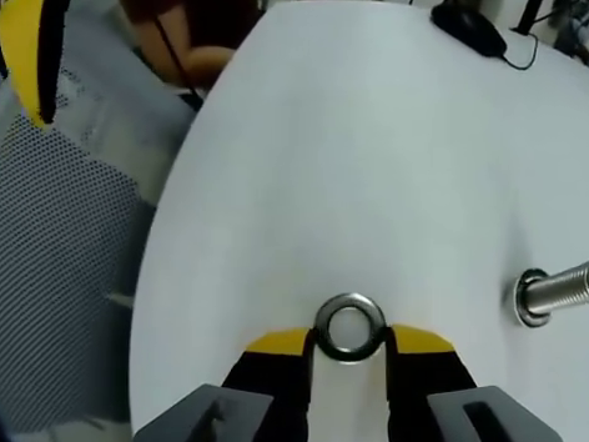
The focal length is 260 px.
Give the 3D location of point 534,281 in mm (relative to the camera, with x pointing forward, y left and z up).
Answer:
(97, -128, -36)

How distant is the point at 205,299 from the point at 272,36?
0.273m

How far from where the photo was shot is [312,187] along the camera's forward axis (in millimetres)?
162

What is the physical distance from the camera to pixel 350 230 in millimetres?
147

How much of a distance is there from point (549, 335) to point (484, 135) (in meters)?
0.155

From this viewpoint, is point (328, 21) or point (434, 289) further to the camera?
point (328, 21)

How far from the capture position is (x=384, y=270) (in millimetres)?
135

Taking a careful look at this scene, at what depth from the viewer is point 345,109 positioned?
184 millimetres

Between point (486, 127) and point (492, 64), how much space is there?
0.120 meters

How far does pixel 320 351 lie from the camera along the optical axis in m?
0.126

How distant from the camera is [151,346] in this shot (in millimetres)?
140

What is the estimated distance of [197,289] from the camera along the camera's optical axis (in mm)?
149

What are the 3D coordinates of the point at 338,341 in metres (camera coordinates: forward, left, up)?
(0.126, -0.021, -0.063)

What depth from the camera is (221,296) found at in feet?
0.476

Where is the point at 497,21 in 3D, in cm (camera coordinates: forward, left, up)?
(100.7, -130.8, 139.0)

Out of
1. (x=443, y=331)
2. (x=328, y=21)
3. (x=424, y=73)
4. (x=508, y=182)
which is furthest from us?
(x=328, y=21)

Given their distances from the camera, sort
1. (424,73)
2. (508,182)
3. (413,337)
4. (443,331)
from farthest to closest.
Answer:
(424,73)
(508,182)
(443,331)
(413,337)

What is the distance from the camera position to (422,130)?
6.54 inches

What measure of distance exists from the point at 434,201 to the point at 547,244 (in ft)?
0.300

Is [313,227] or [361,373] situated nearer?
[361,373]

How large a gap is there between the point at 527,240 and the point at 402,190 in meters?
0.094

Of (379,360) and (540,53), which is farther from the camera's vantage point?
(540,53)

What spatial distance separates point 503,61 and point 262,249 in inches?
12.73
